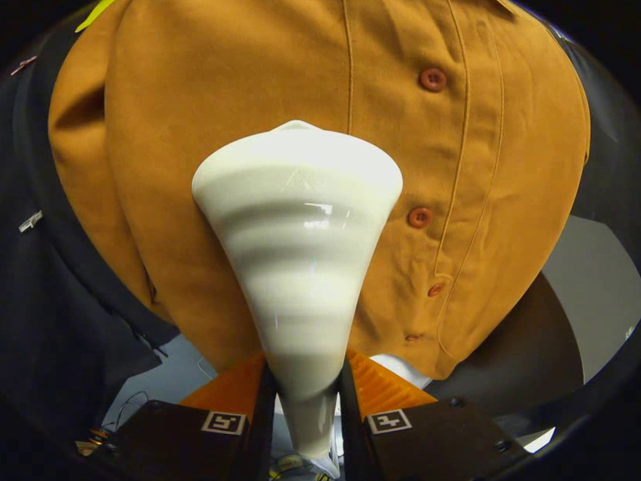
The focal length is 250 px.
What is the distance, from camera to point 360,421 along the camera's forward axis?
2.64 inches

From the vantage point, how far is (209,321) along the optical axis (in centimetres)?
17.6

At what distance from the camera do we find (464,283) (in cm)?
19.9

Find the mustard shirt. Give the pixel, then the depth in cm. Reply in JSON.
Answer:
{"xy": [242, 82], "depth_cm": 9.5}

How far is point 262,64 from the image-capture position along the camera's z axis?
0.090 m

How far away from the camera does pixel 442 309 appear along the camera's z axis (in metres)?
0.218

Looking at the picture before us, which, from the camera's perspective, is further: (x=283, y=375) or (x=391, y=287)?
(x=391, y=287)

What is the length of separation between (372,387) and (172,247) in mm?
144

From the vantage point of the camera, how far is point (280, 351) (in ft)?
0.343

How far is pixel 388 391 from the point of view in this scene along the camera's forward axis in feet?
0.285

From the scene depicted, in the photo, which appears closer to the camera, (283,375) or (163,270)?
(283,375)

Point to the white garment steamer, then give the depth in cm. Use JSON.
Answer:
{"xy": [297, 243], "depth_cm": 10.2}

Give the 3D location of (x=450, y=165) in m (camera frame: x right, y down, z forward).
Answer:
(0.080, -0.053, 0.134)

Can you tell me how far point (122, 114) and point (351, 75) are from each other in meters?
0.121

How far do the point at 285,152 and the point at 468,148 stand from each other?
113 millimetres

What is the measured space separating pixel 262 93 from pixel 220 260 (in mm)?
114

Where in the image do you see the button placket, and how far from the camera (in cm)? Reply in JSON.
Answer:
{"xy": [464, 152], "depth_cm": 12.9}

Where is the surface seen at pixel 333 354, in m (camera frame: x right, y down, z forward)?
(0.007, 0.061, 0.108)

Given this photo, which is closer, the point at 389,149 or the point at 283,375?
the point at 283,375

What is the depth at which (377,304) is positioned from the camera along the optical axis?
0.194 metres

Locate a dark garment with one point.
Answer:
(32, 266)
